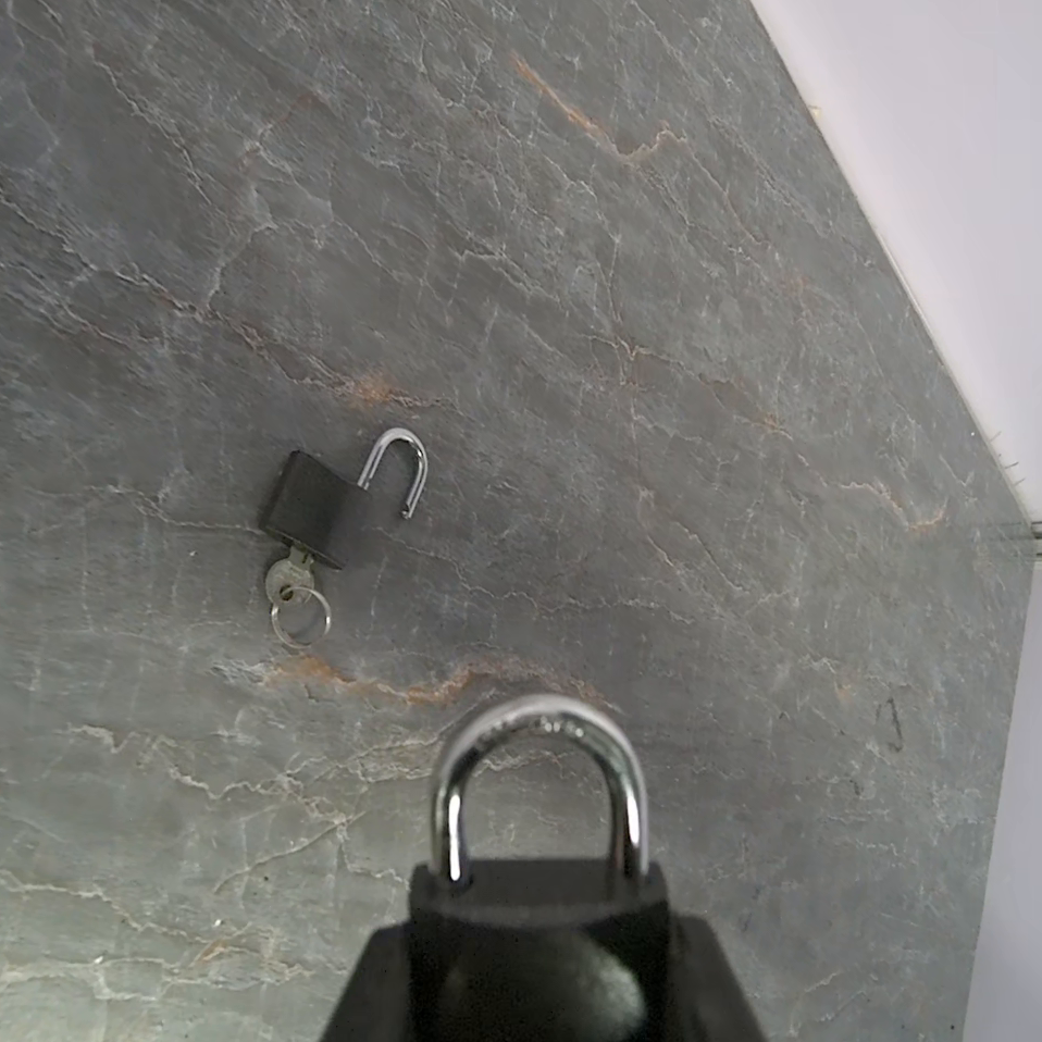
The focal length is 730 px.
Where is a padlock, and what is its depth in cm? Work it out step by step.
Pixel: (535, 937)
Edge pixels: (410, 913), (669, 913)
Apparent span = 669 - 410 = 259 px
True span ≈ 3.1 cm
Depth = focal length · true span / apparent span = 730 · 3.1 / 259 = 8.7 cm
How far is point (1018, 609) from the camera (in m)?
0.726
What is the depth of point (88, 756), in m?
0.218
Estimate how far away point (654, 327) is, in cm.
38.6
